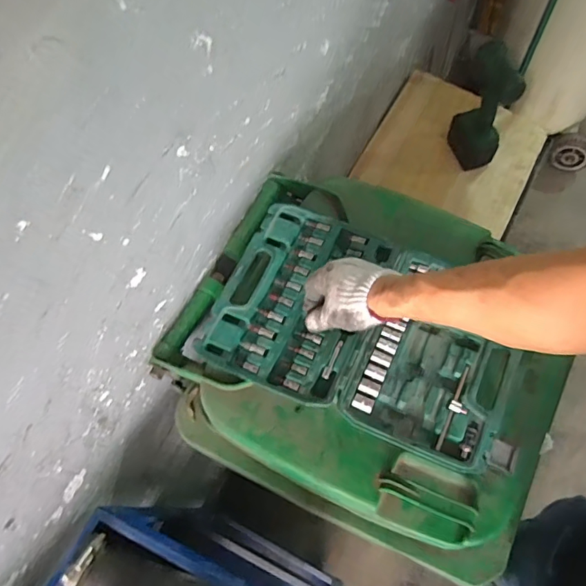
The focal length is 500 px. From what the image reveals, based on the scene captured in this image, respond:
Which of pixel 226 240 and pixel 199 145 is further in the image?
pixel 226 240

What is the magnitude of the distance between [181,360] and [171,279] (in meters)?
0.116

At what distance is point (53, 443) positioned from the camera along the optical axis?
1.948ft

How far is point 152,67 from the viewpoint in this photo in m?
0.508

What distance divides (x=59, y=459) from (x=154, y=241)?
28.0 cm

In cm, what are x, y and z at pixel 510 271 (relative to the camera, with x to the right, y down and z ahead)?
(19.4, -1.9, 42.0)

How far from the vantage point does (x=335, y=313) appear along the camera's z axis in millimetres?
561

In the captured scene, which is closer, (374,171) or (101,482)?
(101,482)

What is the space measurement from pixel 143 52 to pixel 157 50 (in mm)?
20

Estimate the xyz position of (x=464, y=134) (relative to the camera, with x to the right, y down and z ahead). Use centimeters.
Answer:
(43.1, -39.0, 120.9)

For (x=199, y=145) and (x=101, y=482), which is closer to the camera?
(x=199, y=145)

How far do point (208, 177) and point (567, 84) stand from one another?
126.8cm

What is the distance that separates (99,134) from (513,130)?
113.0cm

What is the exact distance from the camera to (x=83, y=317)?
1.836 ft

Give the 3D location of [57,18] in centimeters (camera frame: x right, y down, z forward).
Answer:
(-16.8, -19.9, 40.8)

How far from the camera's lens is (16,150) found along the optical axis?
422 mm

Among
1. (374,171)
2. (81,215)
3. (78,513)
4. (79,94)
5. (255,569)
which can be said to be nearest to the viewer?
(79,94)

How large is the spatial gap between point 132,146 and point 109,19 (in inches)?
4.39

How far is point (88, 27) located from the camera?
1.418 ft

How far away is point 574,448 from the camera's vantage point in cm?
129.3

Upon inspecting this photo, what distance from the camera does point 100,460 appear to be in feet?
2.286

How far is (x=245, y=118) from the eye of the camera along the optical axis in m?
0.685

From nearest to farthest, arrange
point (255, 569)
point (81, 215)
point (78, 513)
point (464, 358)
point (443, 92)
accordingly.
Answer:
point (81, 215) → point (464, 358) → point (78, 513) → point (255, 569) → point (443, 92)
